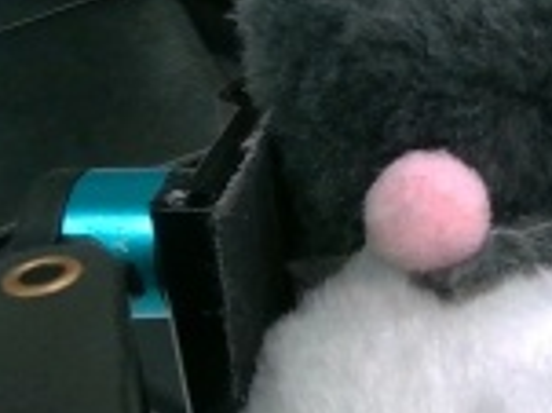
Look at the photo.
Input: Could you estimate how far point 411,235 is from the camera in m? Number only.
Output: 0.078
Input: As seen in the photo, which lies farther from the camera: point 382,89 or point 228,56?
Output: point 228,56
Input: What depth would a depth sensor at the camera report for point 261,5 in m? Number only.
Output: 0.089
